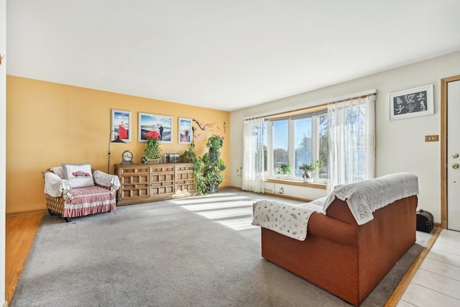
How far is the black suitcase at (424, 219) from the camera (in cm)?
298.4
